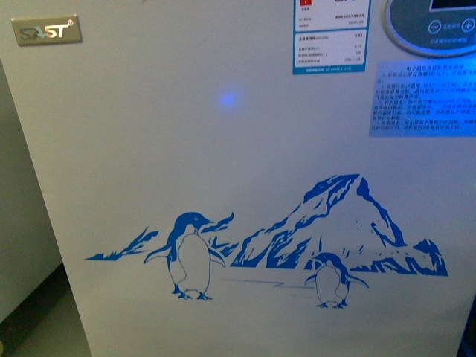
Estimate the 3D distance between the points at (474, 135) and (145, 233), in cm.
36.9
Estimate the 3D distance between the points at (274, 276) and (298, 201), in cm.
11.7
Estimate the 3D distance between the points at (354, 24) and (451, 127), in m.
0.136
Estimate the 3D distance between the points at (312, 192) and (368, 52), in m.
0.151
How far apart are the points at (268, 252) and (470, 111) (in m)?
0.253
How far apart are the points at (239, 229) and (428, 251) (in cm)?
21.8
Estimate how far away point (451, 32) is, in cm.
25.0
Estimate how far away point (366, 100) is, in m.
0.279
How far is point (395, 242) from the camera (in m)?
0.336
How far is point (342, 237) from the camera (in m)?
0.350
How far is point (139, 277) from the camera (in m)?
0.363
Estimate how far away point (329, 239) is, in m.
0.347
